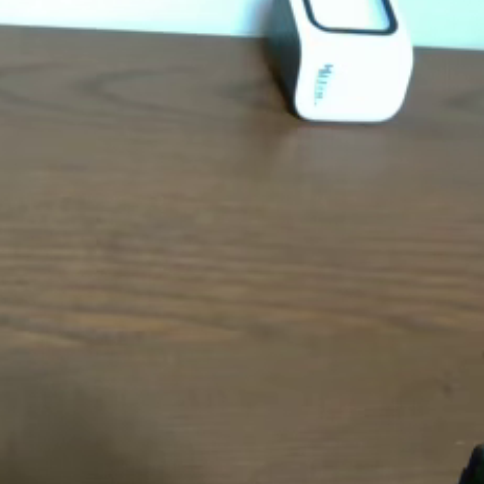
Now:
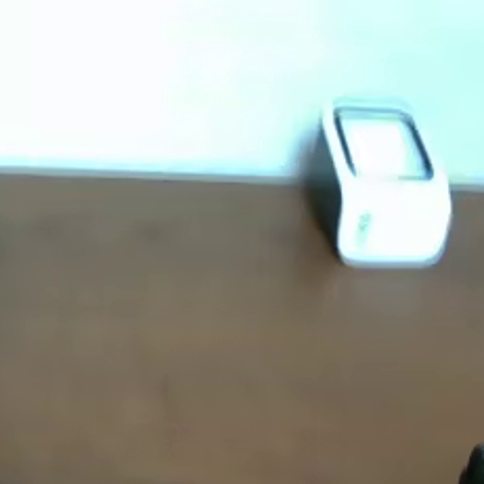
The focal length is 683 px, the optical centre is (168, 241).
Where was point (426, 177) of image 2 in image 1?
[389, 30]
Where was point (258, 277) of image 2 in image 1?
[211, 136]
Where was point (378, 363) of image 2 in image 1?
[334, 221]
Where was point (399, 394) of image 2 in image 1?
[355, 252]
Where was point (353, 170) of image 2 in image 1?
[313, 23]
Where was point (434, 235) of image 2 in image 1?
[395, 92]
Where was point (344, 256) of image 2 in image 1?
[301, 114]
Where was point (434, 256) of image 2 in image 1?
[394, 113]
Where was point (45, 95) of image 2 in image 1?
out of view
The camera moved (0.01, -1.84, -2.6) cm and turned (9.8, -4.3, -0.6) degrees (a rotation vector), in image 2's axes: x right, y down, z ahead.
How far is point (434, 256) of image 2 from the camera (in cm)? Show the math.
Same point in image 1: (394, 113)
Lens distortion: small
Without the rotation = (394, 113) rotated by (-9.8, 4.3, 0.6) degrees = (449, 232)
Parallax in y = 232 - 256 = -24 px
Pixels from centre = 232 - 241 = -9 px
Depth = (focal length · move down - pixels from centre · move ahead) / parallax = (683 · (-1.84) - (-9) · (-2.6)) / (-24) = (-1256.72 - 23.4) / (-24) = -1280.12 / (-24) = 53.3 cm
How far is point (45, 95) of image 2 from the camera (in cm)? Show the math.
Same point in image 1: out of view, so can't triangulate
Depth ≈ 59.4 cm
